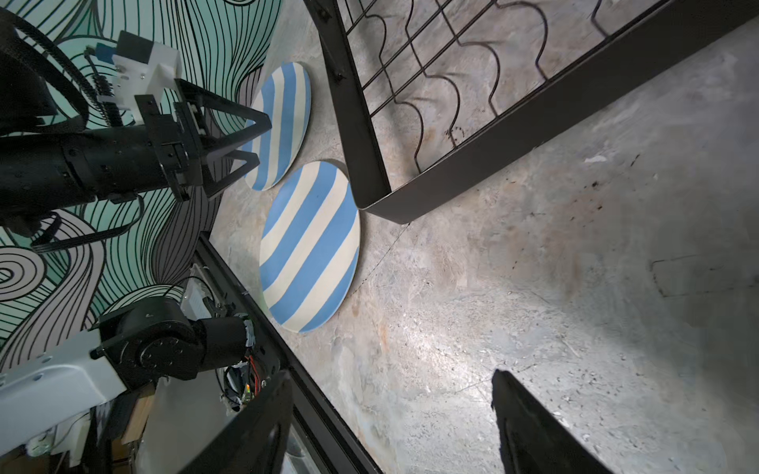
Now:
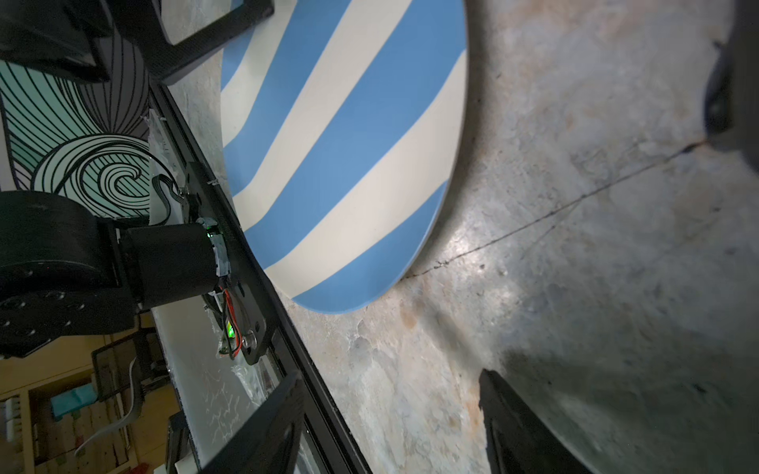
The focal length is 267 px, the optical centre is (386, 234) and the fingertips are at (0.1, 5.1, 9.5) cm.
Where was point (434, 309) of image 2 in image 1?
[364, 301]
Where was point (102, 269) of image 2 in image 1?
[194, 333]
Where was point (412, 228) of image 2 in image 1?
[351, 269]
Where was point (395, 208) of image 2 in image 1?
[342, 269]
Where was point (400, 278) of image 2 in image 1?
[346, 293]
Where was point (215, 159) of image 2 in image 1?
[247, 279]
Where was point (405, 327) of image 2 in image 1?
[355, 317]
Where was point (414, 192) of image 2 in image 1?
[348, 258]
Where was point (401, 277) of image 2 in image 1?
[347, 292]
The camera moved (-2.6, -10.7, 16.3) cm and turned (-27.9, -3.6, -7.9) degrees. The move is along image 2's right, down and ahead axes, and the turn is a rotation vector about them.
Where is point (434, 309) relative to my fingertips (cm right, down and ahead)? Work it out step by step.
Match in image 1: (364, 301)
Lens distortion: small
With the camera's turn undone = (364, 301) rotated by (27.9, 3.6, 7.9) degrees = (381, 166)
Disparity in y = 166 - 309 = -143 px
Pixels from centre = 166 - 234 = -68 px
Depth = (focal length * move down - pixels from centre * move ahead) / disparity = (267 * (-10.7) - (-68) * 16.3) / (-143) = (-2856.9 - (-1108.4)) / (-143) = -1748.5 / (-143) = 12.2 cm
Right of the camera: about 2.2 cm
Down from the camera: about 3.2 cm
Offset = (right, down, depth) - fingertips = (2.2, 3.2, 12.2) - (0.1, 5.1, 9.5) = (2.1, -1.9, 2.7) cm
Would the fingertips close on that exact spot? no
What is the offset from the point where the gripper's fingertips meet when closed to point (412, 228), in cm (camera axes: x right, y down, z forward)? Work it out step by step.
Match in image 1: (351, 269)
Lens distortion: small, but non-square pixels can throw off triangulation
Depth: about 11.1 cm
Right of the camera = (x - centre x) * depth / focal length = (412 - 386) * 11.1 / 267 = 1.1 cm
Down from the camera = (y - centre y) * depth / focal length = (228 - 234) * 11.1 / 267 = -0.2 cm
Offset = (right, down, depth) - fingertips = (1.1, -0.2, 11.1) - (0.1, 5.1, 9.5) = (1.0, -5.3, 1.6) cm
Would the fingertips close on that exact spot? no
